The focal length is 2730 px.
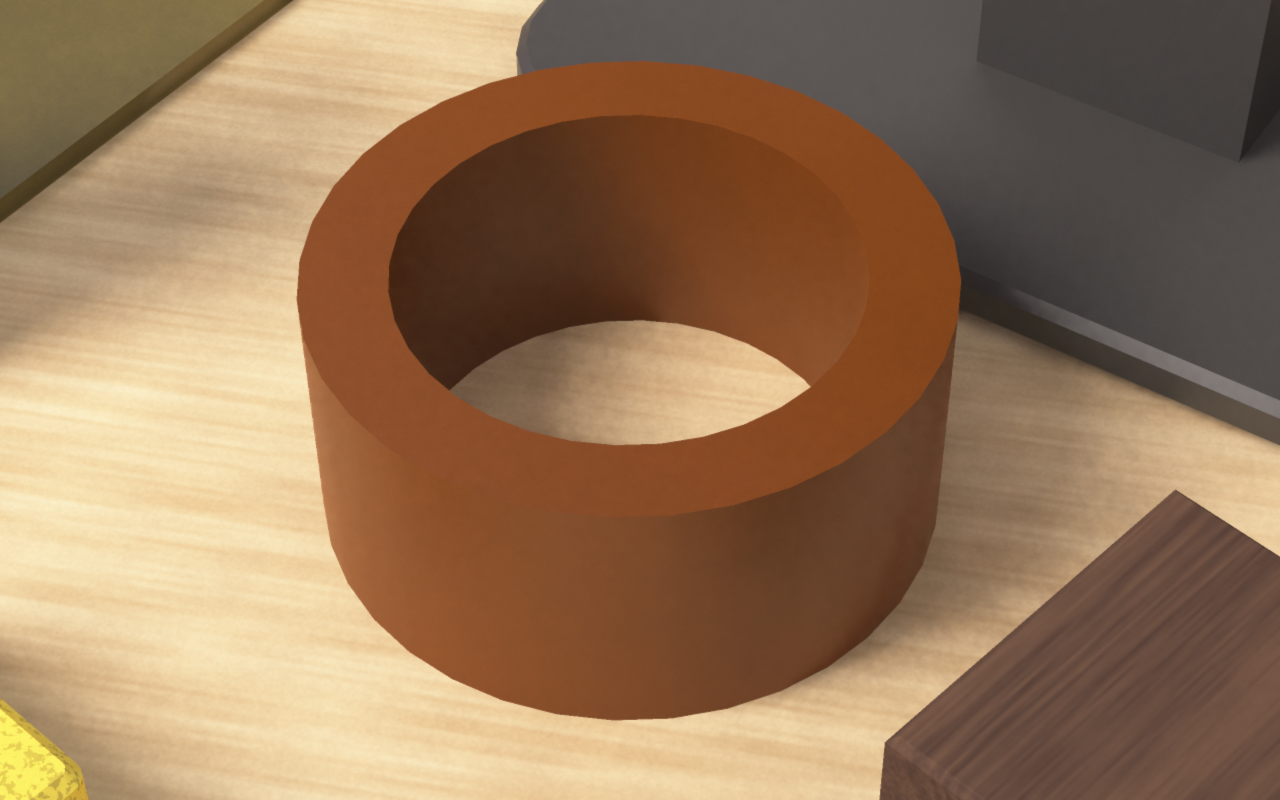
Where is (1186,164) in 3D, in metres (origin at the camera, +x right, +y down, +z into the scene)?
(0.101, -0.044, 0.505)

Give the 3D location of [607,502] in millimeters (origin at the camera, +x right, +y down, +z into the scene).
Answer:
(-5, 15, 397)

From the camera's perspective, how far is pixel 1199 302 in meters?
0.480

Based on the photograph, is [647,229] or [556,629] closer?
[556,629]

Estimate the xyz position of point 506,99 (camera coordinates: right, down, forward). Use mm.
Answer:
(-23, -51, 461)

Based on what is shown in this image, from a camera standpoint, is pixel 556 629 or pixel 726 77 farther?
pixel 726 77

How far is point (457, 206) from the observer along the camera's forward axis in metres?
0.455

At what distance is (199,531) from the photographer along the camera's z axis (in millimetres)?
458

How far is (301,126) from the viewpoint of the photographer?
0.531 meters

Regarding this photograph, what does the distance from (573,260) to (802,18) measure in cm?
8.7

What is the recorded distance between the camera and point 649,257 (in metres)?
0.481

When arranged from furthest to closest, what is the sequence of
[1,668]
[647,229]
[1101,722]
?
[647,229] > [1,668] > [1101,722]

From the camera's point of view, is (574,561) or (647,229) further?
(647,229)

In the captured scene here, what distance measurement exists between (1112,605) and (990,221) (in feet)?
0.467

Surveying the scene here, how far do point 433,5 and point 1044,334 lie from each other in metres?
0.152

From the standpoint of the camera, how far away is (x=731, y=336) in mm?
489

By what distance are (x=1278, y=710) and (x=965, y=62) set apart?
204 millimetres

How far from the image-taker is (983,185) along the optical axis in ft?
1.646

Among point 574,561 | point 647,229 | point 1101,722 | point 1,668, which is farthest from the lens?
point 647,229

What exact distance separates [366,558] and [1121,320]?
14.0cm

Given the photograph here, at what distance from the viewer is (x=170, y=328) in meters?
0.492

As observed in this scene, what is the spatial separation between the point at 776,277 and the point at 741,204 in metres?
0.015

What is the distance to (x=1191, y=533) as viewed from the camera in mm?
374
